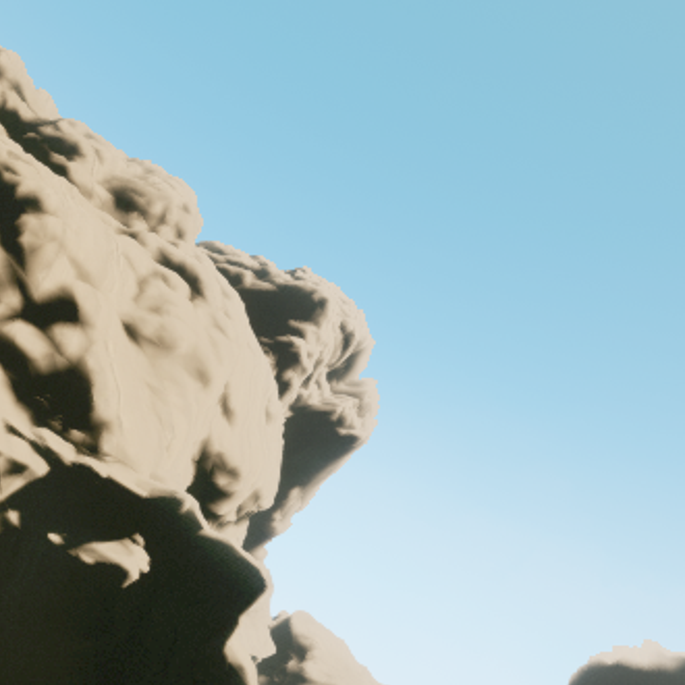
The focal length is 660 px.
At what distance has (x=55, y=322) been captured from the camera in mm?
24597

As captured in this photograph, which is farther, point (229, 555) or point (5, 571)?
point (229, 555)

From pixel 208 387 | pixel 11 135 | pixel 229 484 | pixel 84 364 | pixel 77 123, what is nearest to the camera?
pixel 84 364

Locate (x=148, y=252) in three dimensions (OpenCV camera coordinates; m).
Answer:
(-10.53, -4.85, 34.66)

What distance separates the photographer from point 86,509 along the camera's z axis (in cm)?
1925

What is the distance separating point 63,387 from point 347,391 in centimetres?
4722

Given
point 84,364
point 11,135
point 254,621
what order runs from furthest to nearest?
point 254,621 → point 11,135 → point 84,364

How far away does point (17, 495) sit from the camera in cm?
1793

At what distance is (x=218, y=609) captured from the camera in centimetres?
1868

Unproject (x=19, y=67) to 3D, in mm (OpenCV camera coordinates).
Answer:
(-21554, -18249, 42103)

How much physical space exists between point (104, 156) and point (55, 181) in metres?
9.57

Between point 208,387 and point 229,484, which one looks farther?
point 229,484

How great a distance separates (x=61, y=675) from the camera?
666 inches

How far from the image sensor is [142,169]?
44.0 metres

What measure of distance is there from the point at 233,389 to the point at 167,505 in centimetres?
1215

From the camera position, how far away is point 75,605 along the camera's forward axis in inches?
667

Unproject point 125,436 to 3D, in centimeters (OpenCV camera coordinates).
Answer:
(-729, 311, 2152)

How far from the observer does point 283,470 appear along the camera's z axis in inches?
2505

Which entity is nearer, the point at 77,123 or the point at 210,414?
the point at 210,414

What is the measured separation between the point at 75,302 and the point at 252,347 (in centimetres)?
1135

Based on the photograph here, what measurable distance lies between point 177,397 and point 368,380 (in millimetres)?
47938

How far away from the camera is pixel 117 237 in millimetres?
32534

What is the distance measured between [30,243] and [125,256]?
630 centimetres
